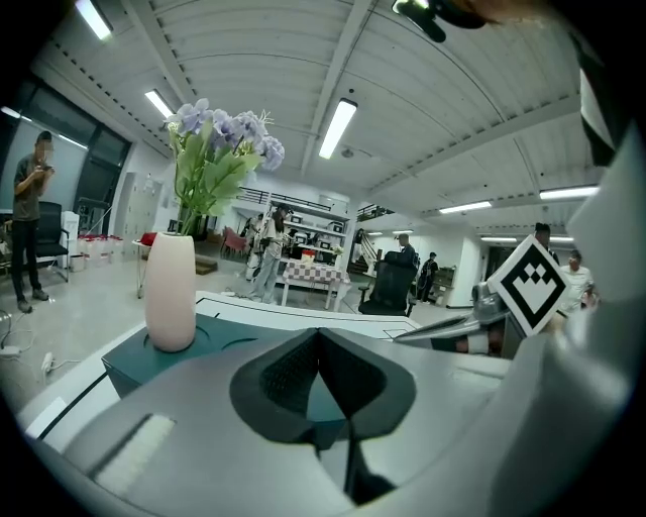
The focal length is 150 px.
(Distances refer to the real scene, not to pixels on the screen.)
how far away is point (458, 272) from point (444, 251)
About 0.798 meters
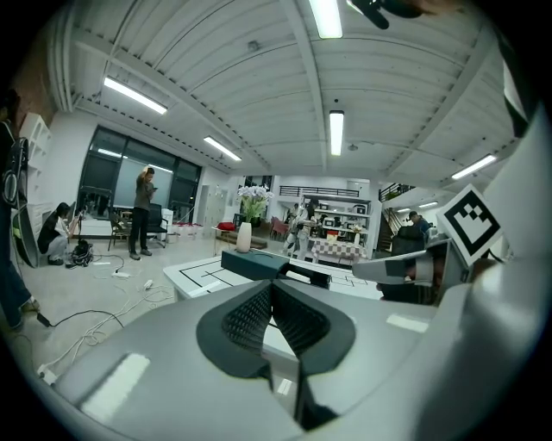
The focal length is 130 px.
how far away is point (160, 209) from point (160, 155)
About 1.798 meters
